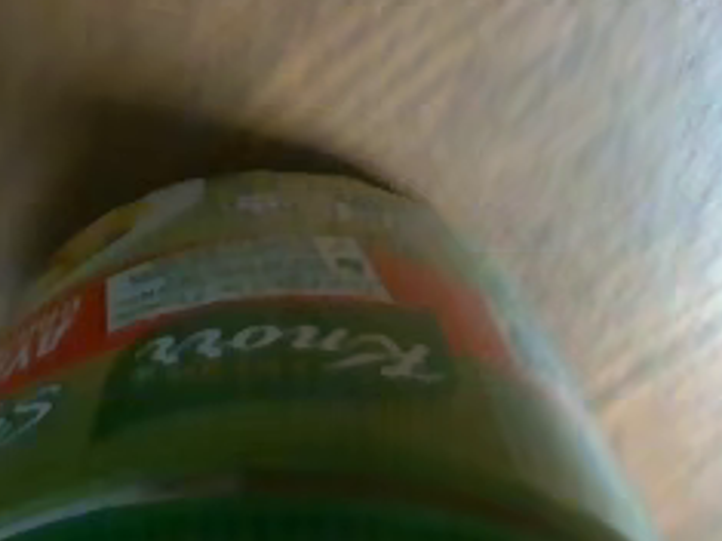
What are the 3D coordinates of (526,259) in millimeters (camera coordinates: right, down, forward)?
(18, -1, 115)

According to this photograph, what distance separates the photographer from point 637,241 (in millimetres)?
115

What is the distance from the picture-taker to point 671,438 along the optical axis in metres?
0.126

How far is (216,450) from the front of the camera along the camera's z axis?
0.059m

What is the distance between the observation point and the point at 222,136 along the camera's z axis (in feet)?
0.351

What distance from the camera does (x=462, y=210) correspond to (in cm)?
11.2

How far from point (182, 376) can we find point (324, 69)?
47mm

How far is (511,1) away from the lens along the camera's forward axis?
0.104 meters

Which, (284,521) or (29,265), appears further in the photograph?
(29,265)

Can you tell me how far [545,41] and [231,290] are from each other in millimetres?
46

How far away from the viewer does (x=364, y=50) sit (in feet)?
0.342

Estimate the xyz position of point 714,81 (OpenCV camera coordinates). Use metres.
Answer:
(0.036, -0.019, 0.108)

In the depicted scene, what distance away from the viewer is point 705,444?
127mm

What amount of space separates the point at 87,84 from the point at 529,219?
50 mm

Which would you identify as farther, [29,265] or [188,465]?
[29,265]

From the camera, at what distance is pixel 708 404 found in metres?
0.124

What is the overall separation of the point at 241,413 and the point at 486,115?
0.056 metres

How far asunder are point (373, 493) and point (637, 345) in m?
0.071

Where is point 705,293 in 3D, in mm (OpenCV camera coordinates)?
(39, 3, 118)
